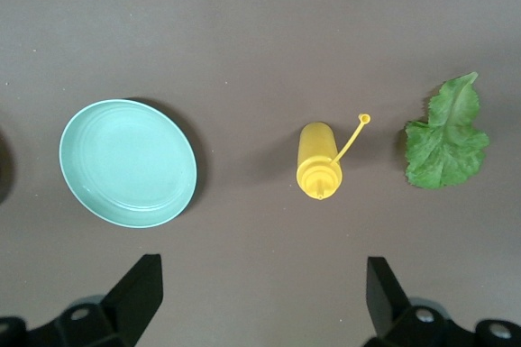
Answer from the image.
Q1. Sliding the yellow squeeze bottle at (319, 174) straight sideways in the image until it meets the green lettuce leaf at (445, 154), which direction would it travel: left or right?
A1. Right.

Q2. Suppose the robot spins its wrist half a turn around the camera's viewing axis. Would the green lettuce leaf at (445, 154) then appear left or right of the yellow squeeze bottle at (319, 174)?
A2. Left.

Q3. For someone facing the lens head-on, which arm, right or left, could reach the mint-green plate at (127, 159) without crossing their body?
A3. Right.

